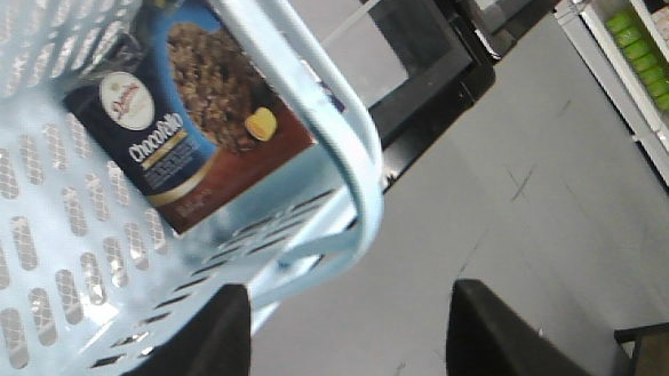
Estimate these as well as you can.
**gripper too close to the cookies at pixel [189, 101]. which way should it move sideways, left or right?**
Right

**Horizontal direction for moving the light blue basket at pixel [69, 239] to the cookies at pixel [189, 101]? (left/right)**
Right

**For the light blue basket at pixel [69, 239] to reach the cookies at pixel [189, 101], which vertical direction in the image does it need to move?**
Up

